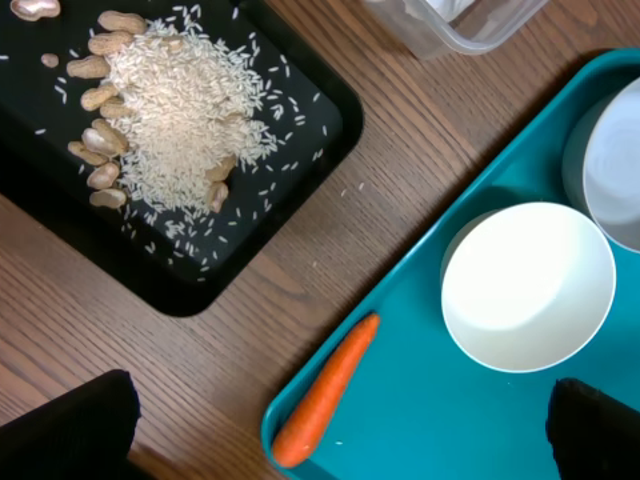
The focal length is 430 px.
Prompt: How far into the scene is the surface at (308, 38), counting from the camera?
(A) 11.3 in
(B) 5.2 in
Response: A

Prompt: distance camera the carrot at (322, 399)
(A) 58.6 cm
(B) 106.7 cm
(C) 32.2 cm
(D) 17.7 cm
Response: C

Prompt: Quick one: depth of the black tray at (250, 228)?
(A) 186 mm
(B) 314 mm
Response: B

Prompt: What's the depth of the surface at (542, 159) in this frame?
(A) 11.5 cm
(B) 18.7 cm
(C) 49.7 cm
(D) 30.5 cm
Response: D

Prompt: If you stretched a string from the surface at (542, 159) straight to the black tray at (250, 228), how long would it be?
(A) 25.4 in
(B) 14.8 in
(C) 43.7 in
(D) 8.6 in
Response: D

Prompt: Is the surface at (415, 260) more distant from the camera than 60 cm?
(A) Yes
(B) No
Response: B

